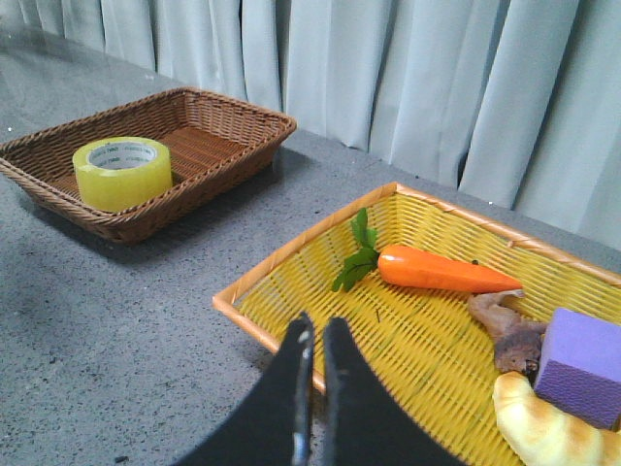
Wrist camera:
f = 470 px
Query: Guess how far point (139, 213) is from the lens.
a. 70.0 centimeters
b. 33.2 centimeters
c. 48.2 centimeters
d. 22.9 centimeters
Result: c. 48.2 centimeters
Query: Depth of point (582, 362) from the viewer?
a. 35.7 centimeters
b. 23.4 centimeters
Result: a. 35.7 centimeters
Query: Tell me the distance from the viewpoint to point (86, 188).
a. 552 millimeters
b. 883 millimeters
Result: a. 552 millimeters
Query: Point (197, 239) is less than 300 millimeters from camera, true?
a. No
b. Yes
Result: a. No
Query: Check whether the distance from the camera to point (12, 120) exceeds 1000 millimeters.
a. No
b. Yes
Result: a. No
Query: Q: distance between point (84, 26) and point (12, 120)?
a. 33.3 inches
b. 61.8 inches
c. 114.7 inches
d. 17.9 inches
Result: d. 17.9 inches
